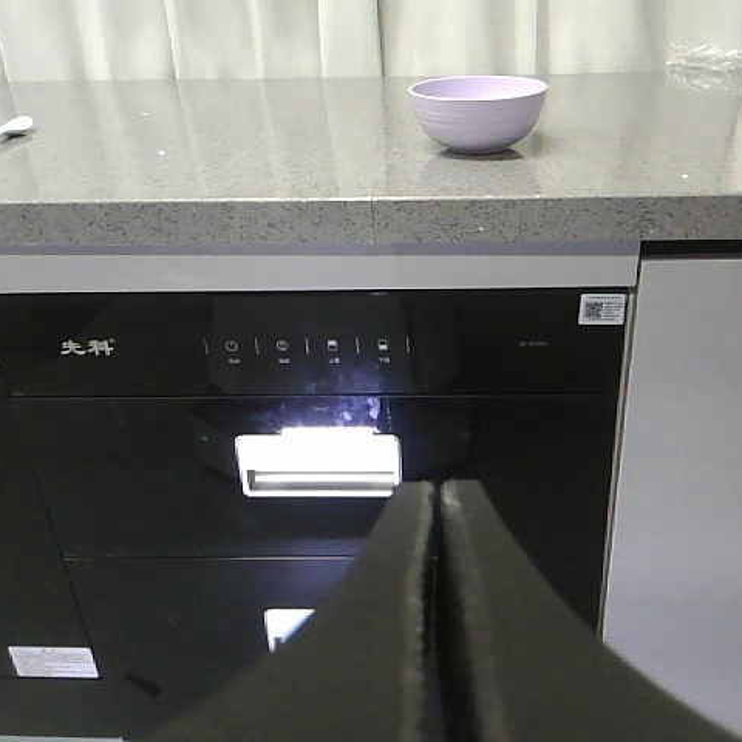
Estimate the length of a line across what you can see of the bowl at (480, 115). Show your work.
Real span ≈ 11.6 cm
Opposite edges: (416, 115), (538, 115)
Span in pixels = 538 - 416 = 122 px
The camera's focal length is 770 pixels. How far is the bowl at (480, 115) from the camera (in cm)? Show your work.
Distance from the camera = focal length × real span / span in pixels = 770 × 11.6 / 122 = 73.2 cm
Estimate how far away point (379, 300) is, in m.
0.699
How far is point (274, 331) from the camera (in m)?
0.718
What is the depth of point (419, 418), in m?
0.757
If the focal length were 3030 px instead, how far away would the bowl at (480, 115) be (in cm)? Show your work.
Distance from the camera = focal length × real span / span in pixels = 3030 × 11.6 / 122 = 288.1 cm
